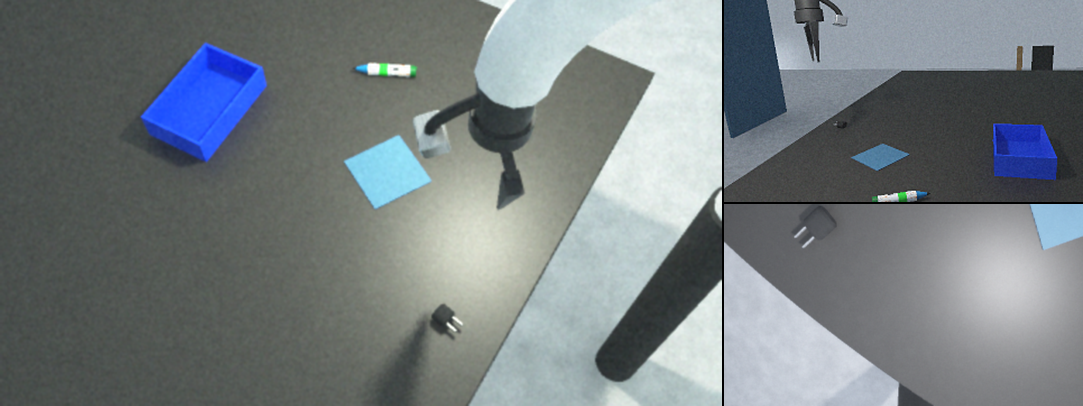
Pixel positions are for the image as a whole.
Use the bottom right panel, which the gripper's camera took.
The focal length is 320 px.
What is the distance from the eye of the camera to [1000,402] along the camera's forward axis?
1.157 feet

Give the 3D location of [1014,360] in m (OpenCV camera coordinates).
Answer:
(0.123, 0.063, 0.335)

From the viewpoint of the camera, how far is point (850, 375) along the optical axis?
43.83 inches

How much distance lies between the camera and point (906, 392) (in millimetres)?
756

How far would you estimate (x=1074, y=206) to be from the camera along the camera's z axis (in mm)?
280

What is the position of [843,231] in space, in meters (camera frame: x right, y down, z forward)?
(-0.059, -0.071, 0.298)

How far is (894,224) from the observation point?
295 mm

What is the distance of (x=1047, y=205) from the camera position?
282mm

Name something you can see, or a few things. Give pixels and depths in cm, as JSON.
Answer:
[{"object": "plug", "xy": [818, 224], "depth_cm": 27.9}]

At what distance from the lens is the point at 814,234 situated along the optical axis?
282 mm

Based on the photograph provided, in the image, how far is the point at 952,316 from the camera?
0.322 m
